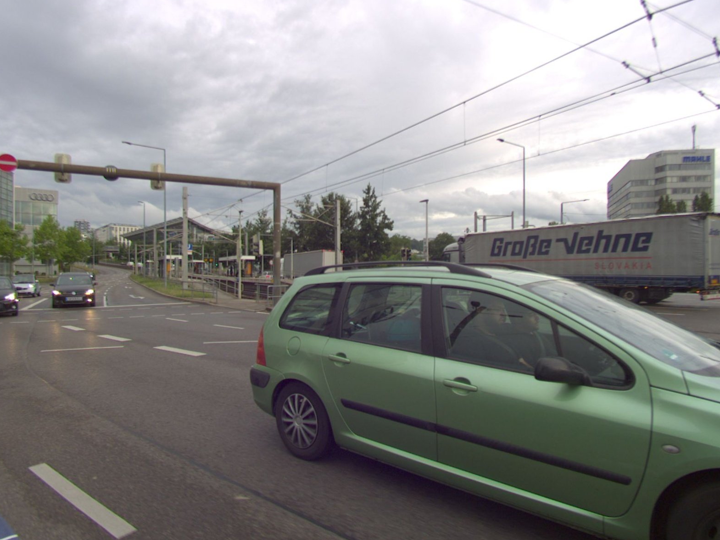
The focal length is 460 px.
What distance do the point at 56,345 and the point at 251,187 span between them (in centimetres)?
1120

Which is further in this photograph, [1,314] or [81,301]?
[81,301]

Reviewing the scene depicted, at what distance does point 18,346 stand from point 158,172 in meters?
9.57

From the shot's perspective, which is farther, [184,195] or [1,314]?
[184,195]

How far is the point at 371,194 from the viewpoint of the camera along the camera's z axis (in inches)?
2319

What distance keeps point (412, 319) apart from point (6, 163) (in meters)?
17.3

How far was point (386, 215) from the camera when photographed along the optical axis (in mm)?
57396

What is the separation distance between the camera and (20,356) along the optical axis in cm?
818

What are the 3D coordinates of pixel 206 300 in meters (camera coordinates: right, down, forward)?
(-7.70, 1.48, 22.49)

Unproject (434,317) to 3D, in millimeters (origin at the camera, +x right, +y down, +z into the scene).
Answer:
(580, 361, 3625)

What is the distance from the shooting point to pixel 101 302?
23789 mm

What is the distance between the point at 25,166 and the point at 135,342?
987 centimetres

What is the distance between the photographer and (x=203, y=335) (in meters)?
11.1

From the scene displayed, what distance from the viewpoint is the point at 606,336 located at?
3.57 m

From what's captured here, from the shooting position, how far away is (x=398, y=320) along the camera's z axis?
136 inches

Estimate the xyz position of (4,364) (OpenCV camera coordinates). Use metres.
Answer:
(-6.02, 1.56, 7.43)

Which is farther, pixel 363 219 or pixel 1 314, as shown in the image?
pixel 363 219

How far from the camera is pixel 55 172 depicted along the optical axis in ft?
52.6

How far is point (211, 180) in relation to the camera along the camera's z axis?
18365mm

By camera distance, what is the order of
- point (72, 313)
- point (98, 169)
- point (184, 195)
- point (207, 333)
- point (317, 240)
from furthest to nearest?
point (317, 240), point (184, 195), point (72, 313), point (98, 169), point (207, 333)

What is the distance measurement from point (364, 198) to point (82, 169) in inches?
1710

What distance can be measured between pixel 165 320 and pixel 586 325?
13.8m

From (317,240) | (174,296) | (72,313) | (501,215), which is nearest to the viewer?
(72,313)
